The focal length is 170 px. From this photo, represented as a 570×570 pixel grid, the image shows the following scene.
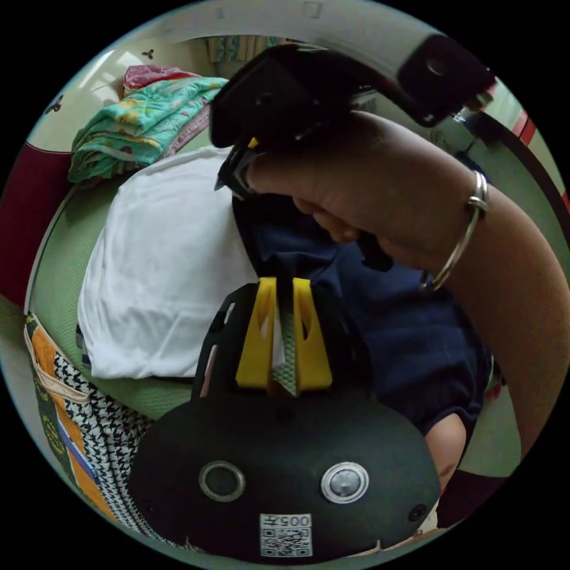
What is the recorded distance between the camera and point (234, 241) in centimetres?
19.2

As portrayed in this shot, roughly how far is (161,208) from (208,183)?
0.271ft

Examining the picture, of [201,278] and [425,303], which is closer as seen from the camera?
[201,278]

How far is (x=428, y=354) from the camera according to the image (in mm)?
198

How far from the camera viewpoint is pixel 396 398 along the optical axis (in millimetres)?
179

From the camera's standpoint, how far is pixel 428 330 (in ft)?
0.70

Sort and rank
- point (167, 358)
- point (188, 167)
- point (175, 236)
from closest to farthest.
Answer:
point (167, 358) → point (175, 236) → point (188, 167)

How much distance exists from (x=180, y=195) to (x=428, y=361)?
1.522ft

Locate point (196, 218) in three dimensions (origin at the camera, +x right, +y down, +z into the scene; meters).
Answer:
(-0.122, -0.094, 0.192)

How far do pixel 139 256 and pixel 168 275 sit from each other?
58 mm

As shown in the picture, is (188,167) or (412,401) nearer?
(412,401)

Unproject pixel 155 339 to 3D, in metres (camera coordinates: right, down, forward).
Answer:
(-0.156, 0.059, 0.154)

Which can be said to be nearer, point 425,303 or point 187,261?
point 187,261

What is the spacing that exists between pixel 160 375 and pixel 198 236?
17.4 cm

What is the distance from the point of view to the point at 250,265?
188 millimetres

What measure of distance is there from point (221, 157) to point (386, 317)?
0.39 meters

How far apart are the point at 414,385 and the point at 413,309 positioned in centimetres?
11.9

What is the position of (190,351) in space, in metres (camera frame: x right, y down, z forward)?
(-0.109, 0.069, 0.159)

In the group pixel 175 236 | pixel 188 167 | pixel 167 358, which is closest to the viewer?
pixel 167 358

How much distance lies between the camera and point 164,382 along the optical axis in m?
0.16

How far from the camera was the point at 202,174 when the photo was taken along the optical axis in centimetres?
21.8

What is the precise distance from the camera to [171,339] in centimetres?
15.9

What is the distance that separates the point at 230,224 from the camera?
0.20m
